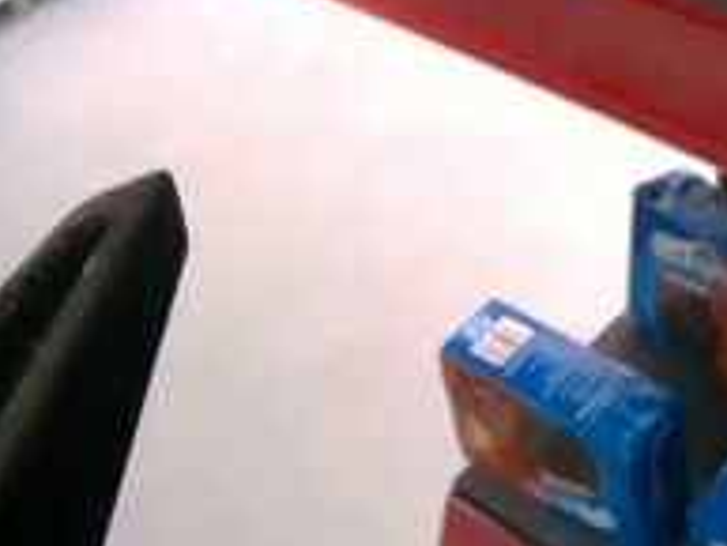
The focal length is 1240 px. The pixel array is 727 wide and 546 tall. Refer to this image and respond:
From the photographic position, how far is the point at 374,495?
1321 mm

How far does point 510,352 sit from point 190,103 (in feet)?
4.15

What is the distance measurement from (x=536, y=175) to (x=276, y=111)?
0.41 metres

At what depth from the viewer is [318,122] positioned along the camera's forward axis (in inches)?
68.44

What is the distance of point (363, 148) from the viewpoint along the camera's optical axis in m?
1.68

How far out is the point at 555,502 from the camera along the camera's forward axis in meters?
0.67

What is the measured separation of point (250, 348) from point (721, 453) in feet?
2.92

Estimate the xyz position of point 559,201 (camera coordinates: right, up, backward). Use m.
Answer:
(0.255, 0.090, -1.533)

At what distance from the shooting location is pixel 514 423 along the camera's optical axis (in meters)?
0.65

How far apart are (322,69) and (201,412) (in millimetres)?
593

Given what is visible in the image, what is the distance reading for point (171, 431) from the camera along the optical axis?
1.45 m

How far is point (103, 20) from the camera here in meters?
2.02

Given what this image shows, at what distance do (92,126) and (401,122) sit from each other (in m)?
0.46

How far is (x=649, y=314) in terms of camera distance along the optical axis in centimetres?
71.7

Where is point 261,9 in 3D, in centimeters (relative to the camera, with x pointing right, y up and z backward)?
(-14.2, 40.5, -194.8)

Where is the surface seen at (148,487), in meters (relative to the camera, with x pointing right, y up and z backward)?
(-0.223, -0.235, -1.397)

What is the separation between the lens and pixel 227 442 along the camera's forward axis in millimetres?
1418
